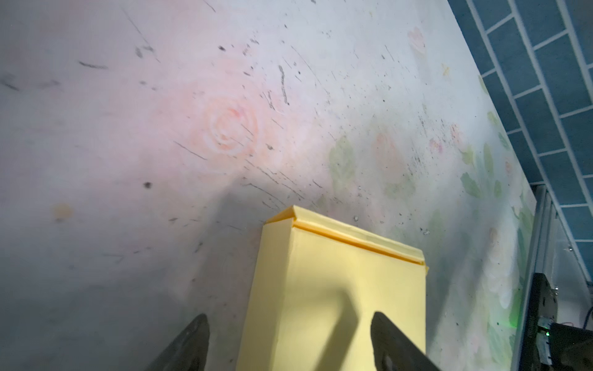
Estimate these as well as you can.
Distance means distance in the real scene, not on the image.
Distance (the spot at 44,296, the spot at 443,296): 29.8cm
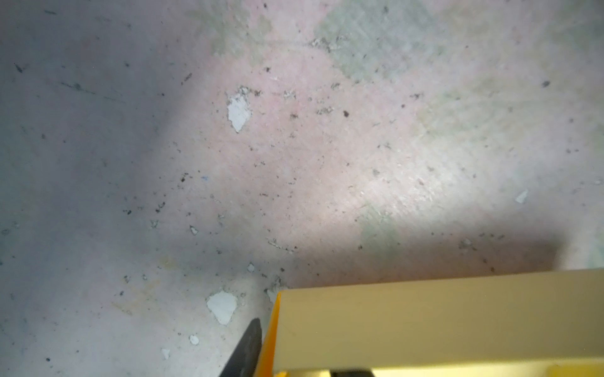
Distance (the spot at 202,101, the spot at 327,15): 6.3cm
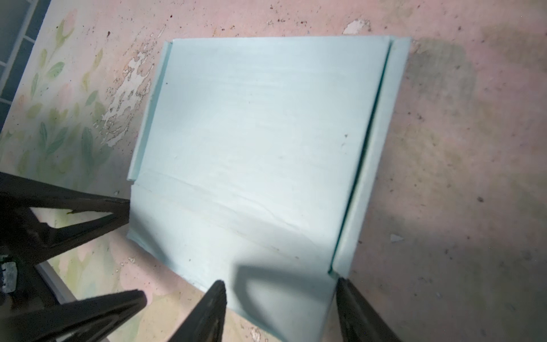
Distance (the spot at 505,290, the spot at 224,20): 27.0cm
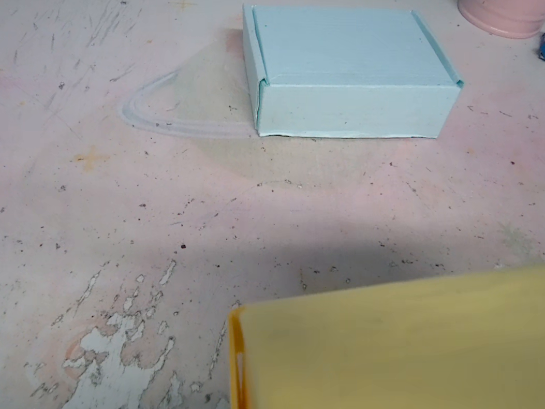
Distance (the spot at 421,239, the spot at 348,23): 18.2cm
